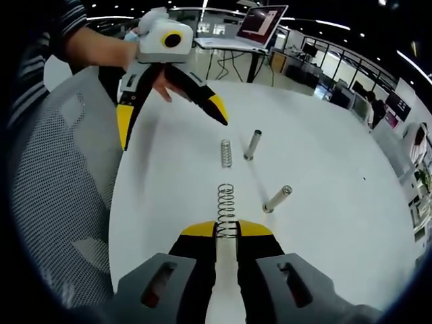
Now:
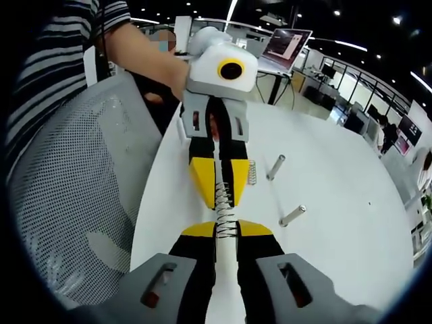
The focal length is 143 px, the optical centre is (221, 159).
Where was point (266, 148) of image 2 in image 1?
[243, 126]
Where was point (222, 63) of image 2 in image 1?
[165, 36]
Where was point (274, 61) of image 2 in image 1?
[249, 38]
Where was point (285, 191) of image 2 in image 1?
[267, 171]
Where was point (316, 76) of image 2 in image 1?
[297, 56]
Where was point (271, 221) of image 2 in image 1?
[252, 207]
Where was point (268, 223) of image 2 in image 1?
[249, 210]
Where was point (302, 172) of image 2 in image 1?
[285, 148]
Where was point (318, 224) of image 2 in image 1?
[309, 206]
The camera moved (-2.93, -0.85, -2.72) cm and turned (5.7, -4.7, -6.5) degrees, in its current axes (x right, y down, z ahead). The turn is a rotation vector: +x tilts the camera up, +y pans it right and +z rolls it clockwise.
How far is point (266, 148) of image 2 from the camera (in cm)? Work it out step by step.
Match in image 1: (243, 126)
Lens distortion: small
With the camera's turn undone = (243, 126) rotated by (-5.7, 4.7, 6.5) degrees = (258, 144)
Parallax in x = 258 - 266 = -8 px, too small to triangulate
Estimated depth ≈ 33.3 cm
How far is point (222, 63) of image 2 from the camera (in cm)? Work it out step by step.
Match in image 1: (165, 36)
Lens distortion: too large to triangulate
Estimated depth ≈ 11.9 cm
